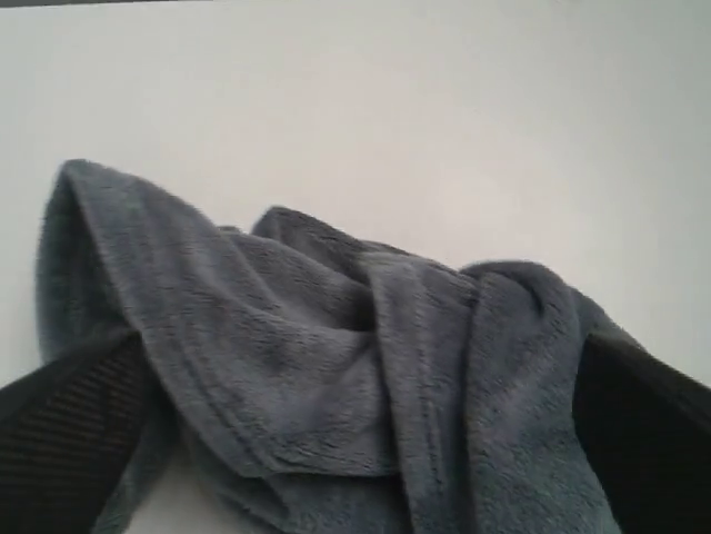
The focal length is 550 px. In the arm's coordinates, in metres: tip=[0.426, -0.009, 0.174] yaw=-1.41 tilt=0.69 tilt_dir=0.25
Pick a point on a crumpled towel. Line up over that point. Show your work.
Crumpled towel: pixel (334, 368)
Spot straight below the gripper: (371, 414)
Offset right in the picture ≈ -0.016 m
Offset up in the picture ≈ 0.019 m
Picture right, in the arm's axes = (cos(yaw), sin(yaw)) = (cos(-1.41), sin(-1.41)) = (0.160, -0.987)
Picture up, in the arm's axes = (-sin(yaw), cos(yaw)) = (0.987, 0.160)
Move = offset right × picture right + offset up × picture up = -0.016 × (0.160, -0.987) + 0.019 × (0.987, 0.160) = (0.016, 0.019) m
New position = tip + move = (0.426, -0.009) + (0.016, 0.019) = (0.442, 0.010) m
Distance to move = √(0.016² + 0.019²) = 0.025 m
Lined up before moving (within 0.02 m)? 0.025 ≥ 0.02, so no
